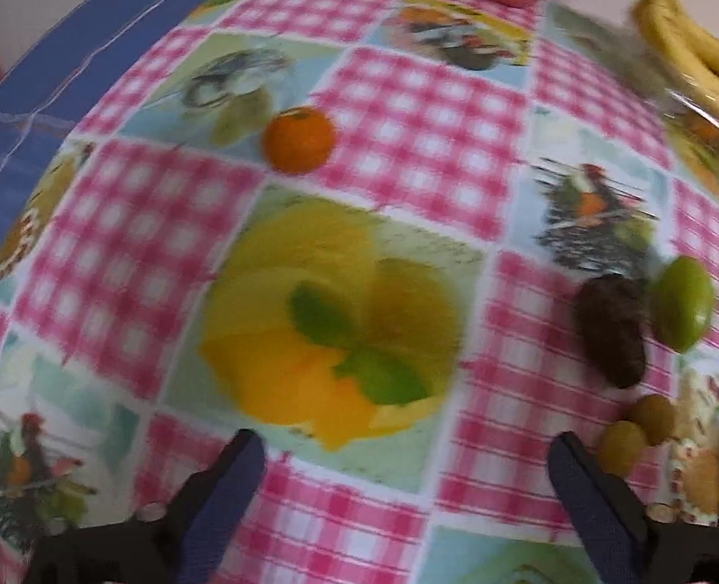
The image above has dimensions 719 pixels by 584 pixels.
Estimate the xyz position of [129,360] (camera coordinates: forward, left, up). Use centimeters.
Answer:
(14.8, 10.5, -2.8)

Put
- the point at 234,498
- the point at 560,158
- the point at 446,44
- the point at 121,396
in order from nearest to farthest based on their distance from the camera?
the point at 234,498 → the point at 121,396 → the point at 560,158 → the point at 446,44

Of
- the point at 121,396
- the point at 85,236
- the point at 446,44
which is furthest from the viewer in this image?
the point at 446,44

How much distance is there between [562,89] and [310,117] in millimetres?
191

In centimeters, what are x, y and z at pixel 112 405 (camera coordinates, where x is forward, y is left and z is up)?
(14.0, 11.3, -4.7)

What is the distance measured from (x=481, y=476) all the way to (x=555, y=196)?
0.504 ft

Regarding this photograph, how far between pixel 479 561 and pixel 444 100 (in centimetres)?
24.6

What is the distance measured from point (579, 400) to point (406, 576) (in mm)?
111

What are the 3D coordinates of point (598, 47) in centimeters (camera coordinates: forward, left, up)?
(27.3, -23.1, 26.1)

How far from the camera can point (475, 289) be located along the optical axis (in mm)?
167

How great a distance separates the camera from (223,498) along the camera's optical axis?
0.265ft

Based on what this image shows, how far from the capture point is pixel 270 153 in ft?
0.555

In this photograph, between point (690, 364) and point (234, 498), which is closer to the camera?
point (234, 498)

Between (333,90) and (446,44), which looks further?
(446,44)

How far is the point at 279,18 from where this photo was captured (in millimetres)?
238

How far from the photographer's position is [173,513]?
6.8cm

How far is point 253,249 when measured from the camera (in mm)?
169

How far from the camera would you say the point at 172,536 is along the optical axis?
62 millimetres

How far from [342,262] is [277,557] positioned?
5.06 inches

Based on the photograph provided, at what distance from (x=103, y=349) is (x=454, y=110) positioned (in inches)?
9.00

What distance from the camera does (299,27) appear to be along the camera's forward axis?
0.233 m

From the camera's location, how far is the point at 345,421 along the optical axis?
144 mm

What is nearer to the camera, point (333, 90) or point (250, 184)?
point (250, 184)
